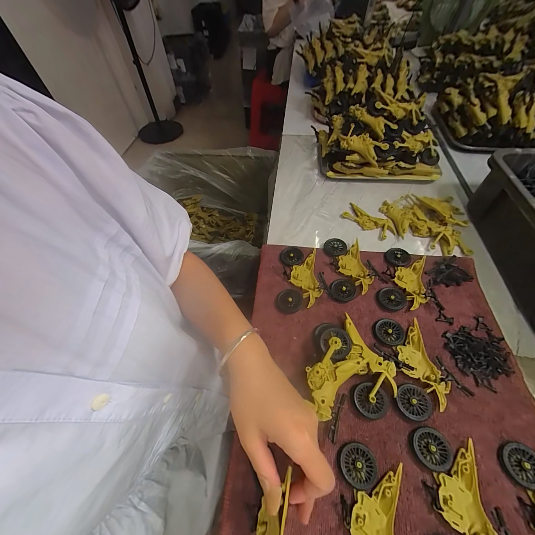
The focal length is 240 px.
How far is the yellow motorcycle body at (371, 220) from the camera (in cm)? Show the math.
Opposite edges: (350, 207), (396, 234)
Actual size ≈ 10.2 cm
Size in the image = √((396 − 350)² + (234 − 207)²) = 53 px
Distance from the camera = focal length × actual size ÷ size in the image = 240 × 10.2 ÷ 53 = 46.2 cm
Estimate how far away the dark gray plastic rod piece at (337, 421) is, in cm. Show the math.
Opposite edges: (343, 393), (331, 442)
Actual size ≈ 5.6 cm
Size in the image = √((343 − 331)² + (442 − 393)²) = 50 px
Distance from the camera = focal length × actual size ÷ size in the image = 240 × 5.6 ÷ 50 = 26.9 cm
